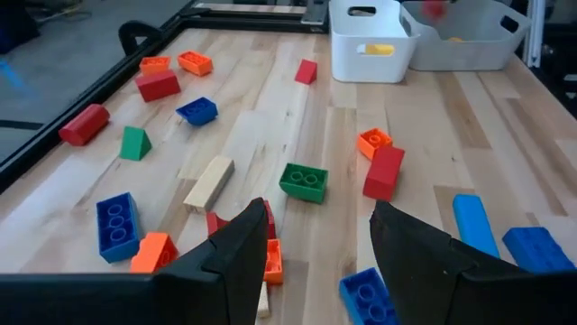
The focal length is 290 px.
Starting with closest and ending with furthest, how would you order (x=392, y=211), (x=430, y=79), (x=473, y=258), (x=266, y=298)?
1. (x=473, y=258)
2. (x=392, y=211)
3. (x=266, y=298)
4. (x=430, y=79)

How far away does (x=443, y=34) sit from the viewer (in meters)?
0.604

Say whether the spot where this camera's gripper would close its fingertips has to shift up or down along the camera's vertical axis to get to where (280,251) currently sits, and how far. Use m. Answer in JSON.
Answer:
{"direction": "down", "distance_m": 0.062}

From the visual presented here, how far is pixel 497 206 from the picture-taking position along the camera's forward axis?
1.023 ft

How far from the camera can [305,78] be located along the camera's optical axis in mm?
501

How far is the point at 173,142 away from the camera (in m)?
0.395

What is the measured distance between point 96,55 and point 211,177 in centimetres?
297.1

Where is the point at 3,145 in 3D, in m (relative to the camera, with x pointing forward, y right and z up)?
(1.709, -1.703, 0.116)

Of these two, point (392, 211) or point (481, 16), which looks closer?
point (392, 211)

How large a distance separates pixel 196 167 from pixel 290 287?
189mm

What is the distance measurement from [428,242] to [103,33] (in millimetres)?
3734

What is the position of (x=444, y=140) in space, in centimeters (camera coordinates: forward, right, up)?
(39.2, 20.6, 3.4)

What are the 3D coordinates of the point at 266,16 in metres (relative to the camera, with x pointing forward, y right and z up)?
(0.702, -0.060, 0.359)

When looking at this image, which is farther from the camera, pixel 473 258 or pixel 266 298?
pixel 266 298

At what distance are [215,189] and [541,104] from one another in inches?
19.95

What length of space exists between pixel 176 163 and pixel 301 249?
194mm

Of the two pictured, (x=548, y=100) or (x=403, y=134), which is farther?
(x=548, y=100)

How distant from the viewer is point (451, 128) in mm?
409

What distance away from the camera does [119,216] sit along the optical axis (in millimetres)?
285

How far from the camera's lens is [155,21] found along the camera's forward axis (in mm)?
3166

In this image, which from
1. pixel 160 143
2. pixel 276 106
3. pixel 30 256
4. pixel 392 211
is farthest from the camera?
pixel 276 106

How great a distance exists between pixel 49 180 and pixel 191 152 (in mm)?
167

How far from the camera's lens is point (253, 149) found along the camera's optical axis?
383mm

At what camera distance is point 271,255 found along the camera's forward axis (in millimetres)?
257

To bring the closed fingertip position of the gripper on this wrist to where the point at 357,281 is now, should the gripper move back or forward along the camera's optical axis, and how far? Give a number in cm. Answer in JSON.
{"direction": "forward", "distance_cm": 12.8}

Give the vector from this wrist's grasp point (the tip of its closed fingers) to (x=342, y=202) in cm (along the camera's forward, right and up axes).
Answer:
(20.9, 4.5, -2.1)

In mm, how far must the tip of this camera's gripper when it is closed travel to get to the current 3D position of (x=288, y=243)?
183
